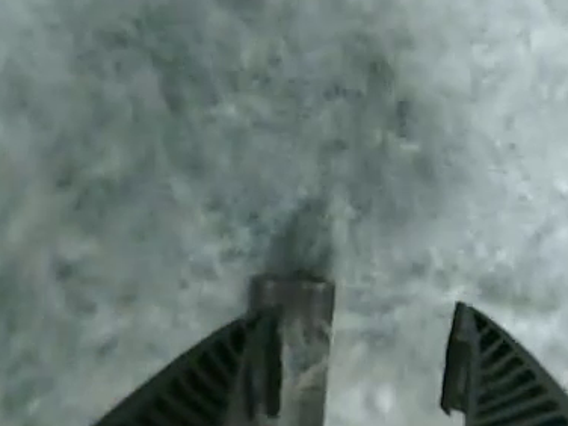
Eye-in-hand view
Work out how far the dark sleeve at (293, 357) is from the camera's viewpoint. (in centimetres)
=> 14.4 centimetres
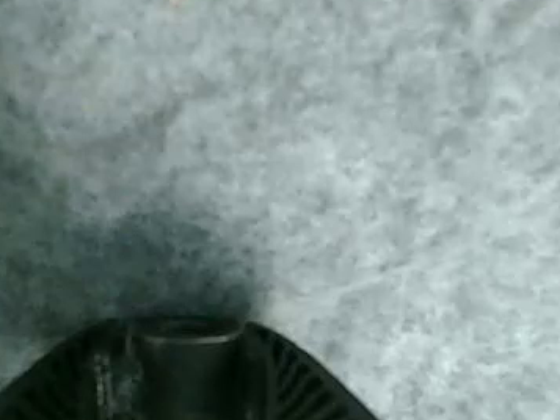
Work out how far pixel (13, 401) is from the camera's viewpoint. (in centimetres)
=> 8.9 centimetres
